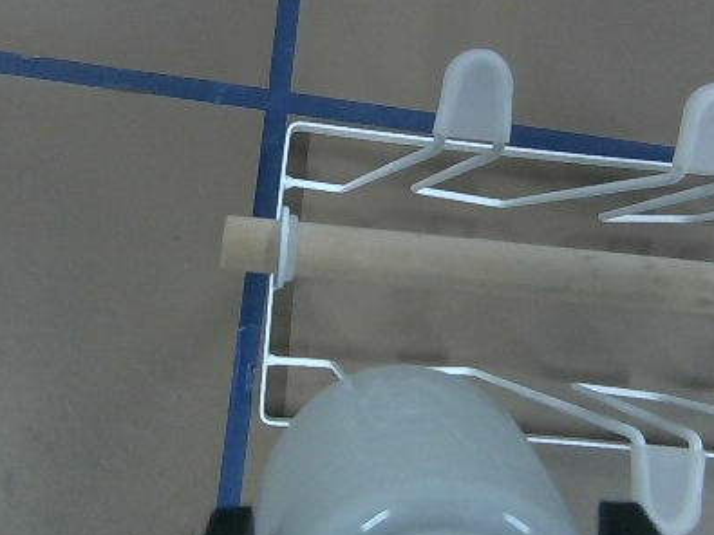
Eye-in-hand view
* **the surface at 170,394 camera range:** 0.364 metres
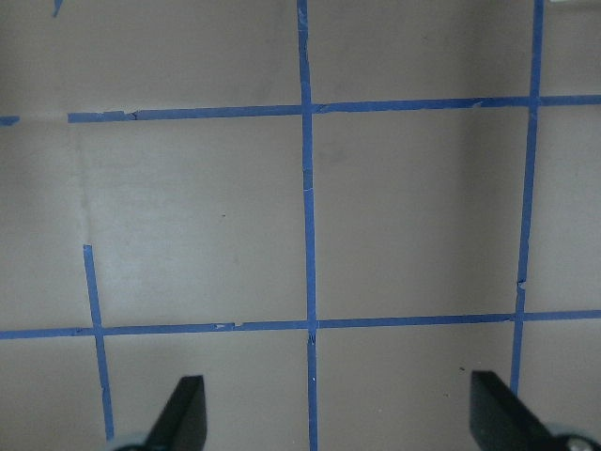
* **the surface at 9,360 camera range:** 0.503 metres
